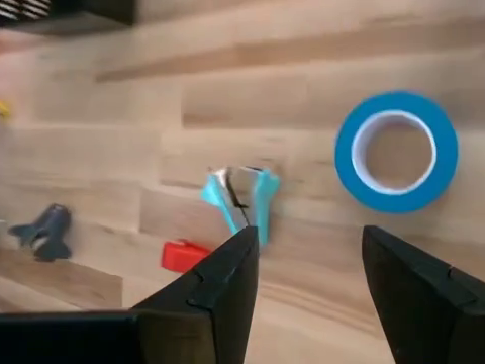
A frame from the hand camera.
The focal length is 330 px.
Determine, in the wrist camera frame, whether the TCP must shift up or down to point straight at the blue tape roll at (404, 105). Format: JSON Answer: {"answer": "up"}
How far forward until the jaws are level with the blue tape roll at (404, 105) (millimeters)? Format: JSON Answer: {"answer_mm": 70}
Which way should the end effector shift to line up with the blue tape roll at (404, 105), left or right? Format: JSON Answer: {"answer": "right"}
